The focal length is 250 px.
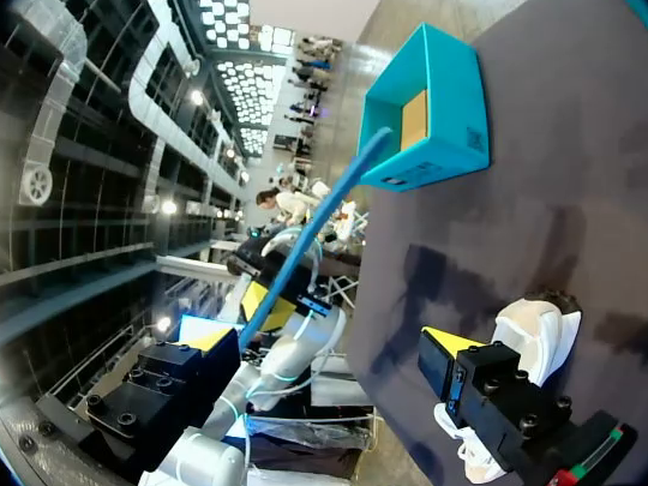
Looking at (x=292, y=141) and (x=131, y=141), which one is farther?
(x=292, y=141)

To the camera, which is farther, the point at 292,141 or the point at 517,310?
the point at 292,141

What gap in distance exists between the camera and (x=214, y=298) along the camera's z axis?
672.3cm

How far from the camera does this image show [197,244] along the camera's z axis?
7.12m

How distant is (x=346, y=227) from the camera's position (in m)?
2.50

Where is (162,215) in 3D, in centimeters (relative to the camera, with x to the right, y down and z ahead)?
(-427.8, -71.5, 569.2)

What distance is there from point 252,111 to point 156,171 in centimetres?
359.9

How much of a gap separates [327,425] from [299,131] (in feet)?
23.63

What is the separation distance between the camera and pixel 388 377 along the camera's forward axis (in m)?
0.61

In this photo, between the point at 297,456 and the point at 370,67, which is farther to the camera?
the point at 370,67

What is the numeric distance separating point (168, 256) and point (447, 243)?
272.36 inches

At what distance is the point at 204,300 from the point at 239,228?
2446 millimetres

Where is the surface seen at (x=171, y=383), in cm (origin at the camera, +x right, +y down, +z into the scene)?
(-4.9, 4.4, 6.0)

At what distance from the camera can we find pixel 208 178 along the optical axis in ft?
23.13

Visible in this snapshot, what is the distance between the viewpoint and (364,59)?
151.79 inches

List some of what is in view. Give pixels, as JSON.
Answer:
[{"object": "insole", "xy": [313, 233]}]

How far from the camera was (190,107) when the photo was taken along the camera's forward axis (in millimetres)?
5652

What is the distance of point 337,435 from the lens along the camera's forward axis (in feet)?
6.44
